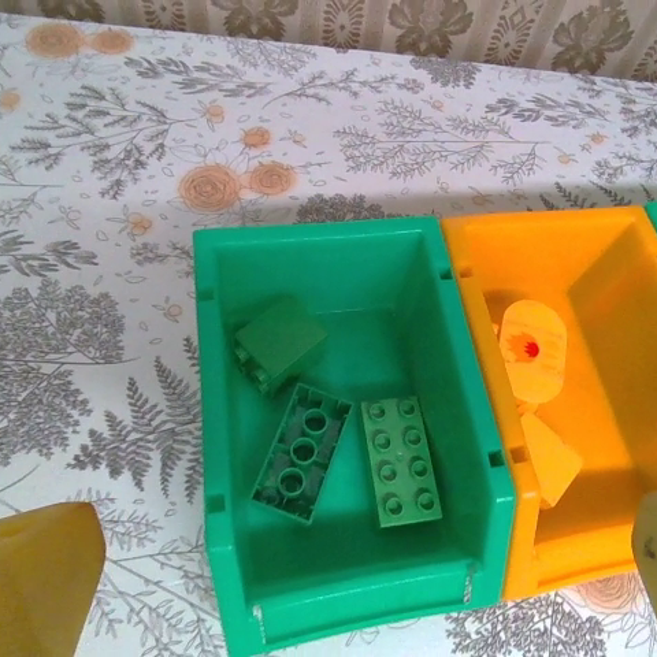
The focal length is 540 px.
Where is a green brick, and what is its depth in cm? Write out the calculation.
Position in the image: (404, 486)
Edge pixels: (389, 398), (411, 523)
Size in pixels = √((411 − 389)² + (523 − 398)²) = 127 px
Physical size ≈ 6.3 cm
Distance from the camera = focal length × physical size / size in pixels = 540 × 6.3 / 127 = 26.8 cm
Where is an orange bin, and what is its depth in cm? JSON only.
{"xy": [648, 407], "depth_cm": 29.1}
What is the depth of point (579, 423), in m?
0.313
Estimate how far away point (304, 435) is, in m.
0.276
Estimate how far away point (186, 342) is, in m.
0.306
